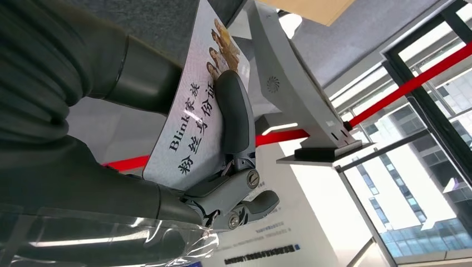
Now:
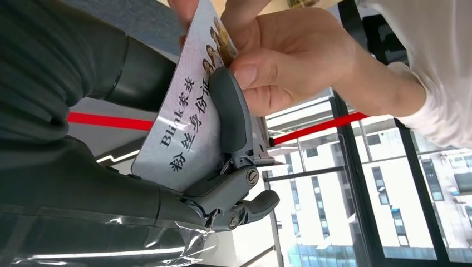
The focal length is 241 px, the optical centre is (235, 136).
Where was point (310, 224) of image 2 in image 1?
[396, 205]
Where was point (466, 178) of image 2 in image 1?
out of view
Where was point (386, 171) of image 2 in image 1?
out of view
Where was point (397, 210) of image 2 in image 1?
out of view
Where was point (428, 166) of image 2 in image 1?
out of view
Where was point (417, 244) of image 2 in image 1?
out of view
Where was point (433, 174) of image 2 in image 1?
out of view
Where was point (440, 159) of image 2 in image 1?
out of view
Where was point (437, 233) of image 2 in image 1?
out of view
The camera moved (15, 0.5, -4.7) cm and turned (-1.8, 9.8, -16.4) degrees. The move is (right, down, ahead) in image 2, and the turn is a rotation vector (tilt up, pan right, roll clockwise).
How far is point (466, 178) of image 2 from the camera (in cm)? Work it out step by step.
In image 1: out of view, so can't triangulate
Depth by eye ≈ 288.4 cm
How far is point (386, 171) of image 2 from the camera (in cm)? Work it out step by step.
In image 1: out of view, so can't triangulate
Depth by eye ≈ 328.4 cm
